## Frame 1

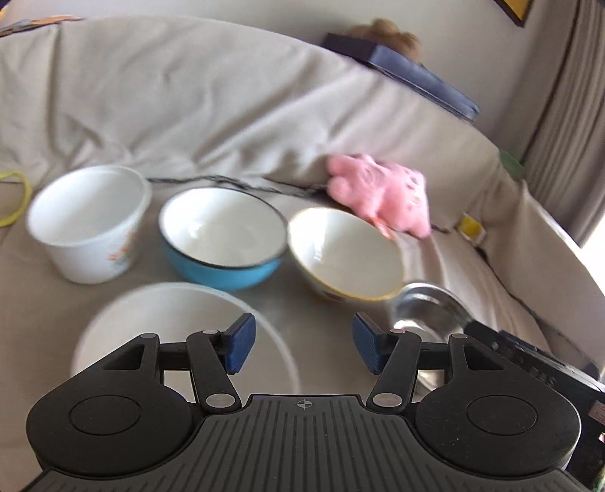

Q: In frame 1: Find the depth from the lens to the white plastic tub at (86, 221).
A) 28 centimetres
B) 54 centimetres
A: A) 28 centimetres
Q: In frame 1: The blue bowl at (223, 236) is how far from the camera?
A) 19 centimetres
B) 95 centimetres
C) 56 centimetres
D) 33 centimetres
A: D) 33 centimetres
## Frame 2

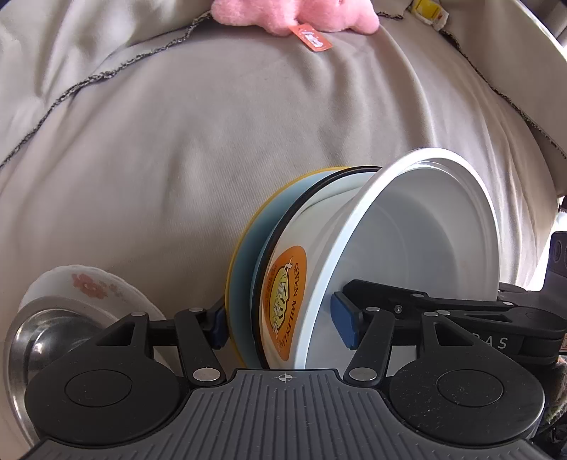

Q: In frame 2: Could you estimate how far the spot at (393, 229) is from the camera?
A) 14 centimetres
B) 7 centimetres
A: A) 14 centimetres
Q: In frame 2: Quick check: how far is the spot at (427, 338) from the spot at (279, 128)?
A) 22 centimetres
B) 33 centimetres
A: A) 22 centimetres
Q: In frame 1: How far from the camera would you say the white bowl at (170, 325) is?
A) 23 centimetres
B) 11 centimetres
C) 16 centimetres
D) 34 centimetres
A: A) 23 centimetres
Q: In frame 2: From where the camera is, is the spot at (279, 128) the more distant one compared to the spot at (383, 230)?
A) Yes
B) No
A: A) Yes
